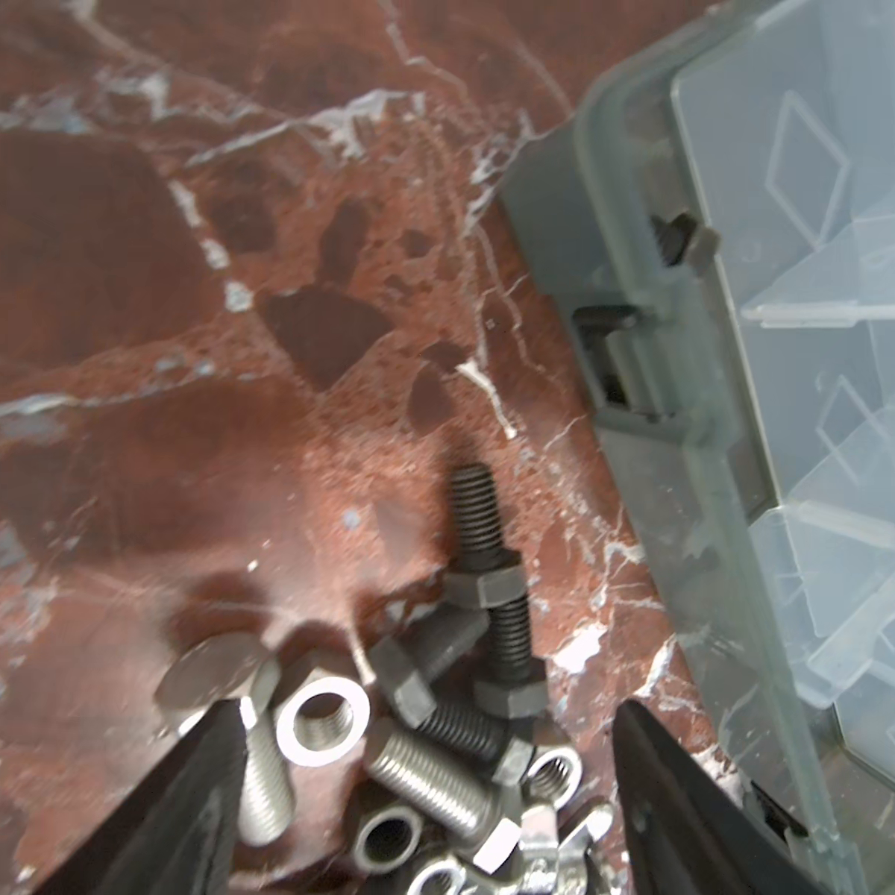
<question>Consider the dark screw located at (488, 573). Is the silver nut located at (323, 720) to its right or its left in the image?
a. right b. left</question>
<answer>b.</answer>
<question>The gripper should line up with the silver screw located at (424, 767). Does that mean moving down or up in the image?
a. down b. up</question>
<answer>a.</answer>
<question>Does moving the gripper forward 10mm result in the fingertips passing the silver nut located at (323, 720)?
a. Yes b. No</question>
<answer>b.</answer>
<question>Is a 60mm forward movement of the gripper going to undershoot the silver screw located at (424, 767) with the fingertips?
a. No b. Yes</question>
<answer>a.</answer>
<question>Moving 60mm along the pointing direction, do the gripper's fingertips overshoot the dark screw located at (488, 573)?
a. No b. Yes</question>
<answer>b.</answer>
